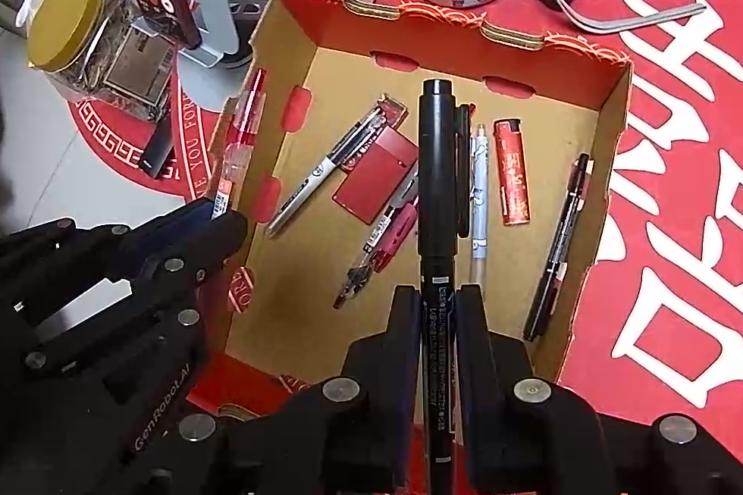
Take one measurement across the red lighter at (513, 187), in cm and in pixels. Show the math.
Actual size ≈ 7.6 cm
Opposite edges: (506, 119), (517, 225)
Apparent size = √((517 - 506)² + (225 - 119)²) = 107 px
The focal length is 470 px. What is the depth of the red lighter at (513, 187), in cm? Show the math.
Distance from the camera = focal length · actual size / apparent size = 470 · 7.6 / 107 = 33.4 cm
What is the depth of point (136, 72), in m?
0.400
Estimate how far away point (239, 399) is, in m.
0.276
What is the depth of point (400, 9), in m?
0.279
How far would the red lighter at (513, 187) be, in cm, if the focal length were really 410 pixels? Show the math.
Distance from the camera = focal length · actual size / apparent size = 410 · 7.6 / 107 = 29.1 cm
